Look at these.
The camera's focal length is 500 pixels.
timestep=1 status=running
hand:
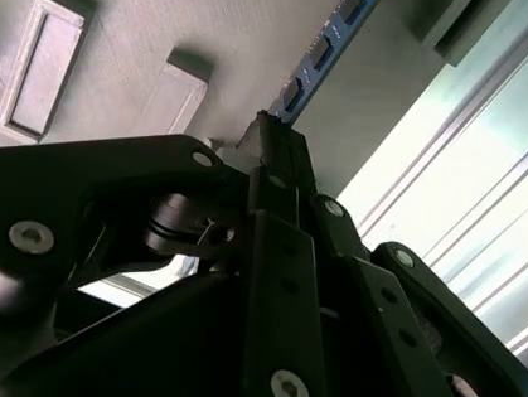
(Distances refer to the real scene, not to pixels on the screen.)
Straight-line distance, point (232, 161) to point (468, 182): 133 millimeters.
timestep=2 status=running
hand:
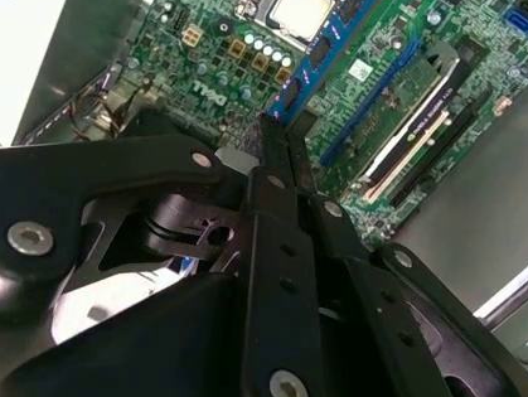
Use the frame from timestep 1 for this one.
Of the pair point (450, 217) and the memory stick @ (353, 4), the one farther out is point (450, 217).
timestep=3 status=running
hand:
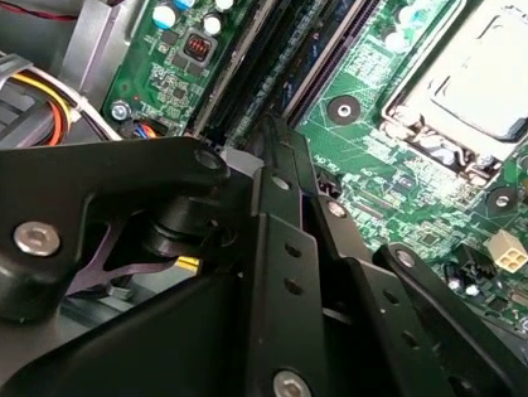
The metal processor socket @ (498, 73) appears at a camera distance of 172 millimeters.
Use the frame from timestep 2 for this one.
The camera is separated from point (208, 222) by 118 millimeters.
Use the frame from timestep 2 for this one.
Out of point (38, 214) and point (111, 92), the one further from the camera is point (111, 92).
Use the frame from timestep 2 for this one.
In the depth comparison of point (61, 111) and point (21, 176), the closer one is point (21, 176).
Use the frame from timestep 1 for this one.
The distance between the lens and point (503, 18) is 181 millimeters.
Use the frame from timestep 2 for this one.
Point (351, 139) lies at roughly 341 millimeters from the camera.
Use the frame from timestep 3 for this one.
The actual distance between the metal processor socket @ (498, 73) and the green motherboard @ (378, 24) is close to 44 millimeters.
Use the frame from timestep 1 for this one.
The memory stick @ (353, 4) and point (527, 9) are 77 millimeters apart.
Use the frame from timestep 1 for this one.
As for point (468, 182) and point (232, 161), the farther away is point (468, 182).
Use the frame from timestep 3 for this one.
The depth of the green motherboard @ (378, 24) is 170 millimeters.
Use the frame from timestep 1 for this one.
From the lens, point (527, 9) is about 180 millimeters away.
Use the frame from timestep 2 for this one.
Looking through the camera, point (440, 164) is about 373 millimeters away.
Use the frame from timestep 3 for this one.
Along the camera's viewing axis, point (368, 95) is 184 millimeters out.
